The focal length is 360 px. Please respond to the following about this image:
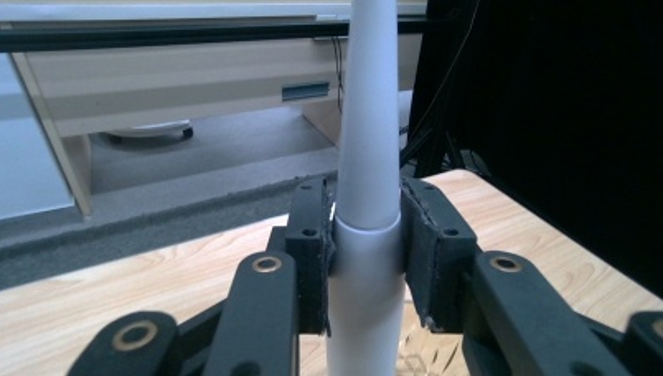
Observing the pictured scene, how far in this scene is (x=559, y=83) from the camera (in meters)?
1.040

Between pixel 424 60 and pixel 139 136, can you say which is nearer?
pixel 424 60

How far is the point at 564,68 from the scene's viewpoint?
3.344 ft

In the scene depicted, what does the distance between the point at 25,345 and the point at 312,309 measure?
376 millimetres

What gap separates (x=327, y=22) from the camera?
1.058 metres

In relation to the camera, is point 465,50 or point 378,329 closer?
point 378,329

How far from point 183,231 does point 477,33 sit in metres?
1.224

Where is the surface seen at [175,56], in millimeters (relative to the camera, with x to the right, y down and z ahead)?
(-506, -426, 1151)

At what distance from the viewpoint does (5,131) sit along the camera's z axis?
1019mm

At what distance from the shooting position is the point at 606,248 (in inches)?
39.77

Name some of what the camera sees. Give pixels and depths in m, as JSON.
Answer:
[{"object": "toothbrush", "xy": [365, 238], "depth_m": 0.090}]

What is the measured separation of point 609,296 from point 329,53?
3.998ft

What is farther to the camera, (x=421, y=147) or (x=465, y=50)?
(x=421, y=147)

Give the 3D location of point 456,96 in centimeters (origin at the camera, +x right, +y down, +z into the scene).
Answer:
(47.1, -34.7, 135.8)

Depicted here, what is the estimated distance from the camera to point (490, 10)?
1.188 meters

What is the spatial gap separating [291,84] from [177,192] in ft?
2.019

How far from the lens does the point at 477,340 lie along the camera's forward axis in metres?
0.072

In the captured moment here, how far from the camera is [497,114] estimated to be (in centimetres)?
125.9
